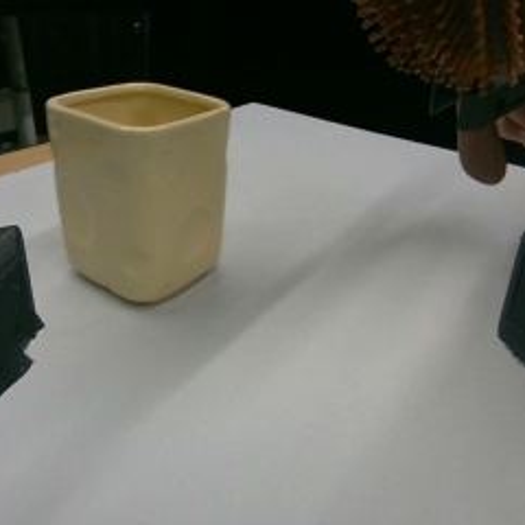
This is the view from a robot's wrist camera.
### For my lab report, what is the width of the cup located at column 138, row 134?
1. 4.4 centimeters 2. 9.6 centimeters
2.

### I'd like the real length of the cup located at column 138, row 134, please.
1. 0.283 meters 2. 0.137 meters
2.

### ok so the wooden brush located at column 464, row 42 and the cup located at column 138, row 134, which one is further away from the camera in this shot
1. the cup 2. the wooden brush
1.

